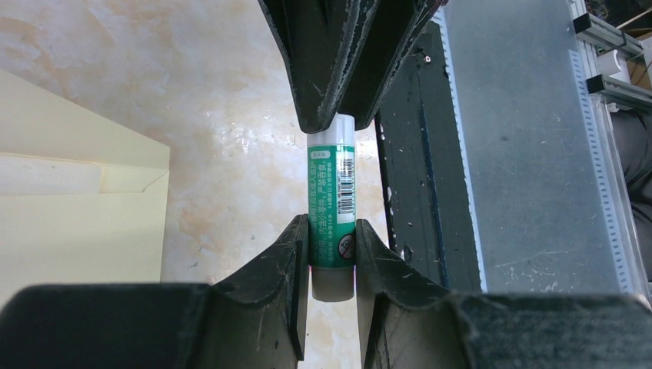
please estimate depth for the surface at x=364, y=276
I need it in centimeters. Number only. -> 10.1
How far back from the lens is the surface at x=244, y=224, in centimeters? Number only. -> 25.5
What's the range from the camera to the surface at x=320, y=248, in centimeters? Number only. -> 12.8
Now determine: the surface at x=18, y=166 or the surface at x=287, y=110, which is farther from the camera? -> surface at x=287, y=110
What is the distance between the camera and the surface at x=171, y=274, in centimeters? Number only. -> 22.4
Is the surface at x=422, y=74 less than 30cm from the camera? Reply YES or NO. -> NO
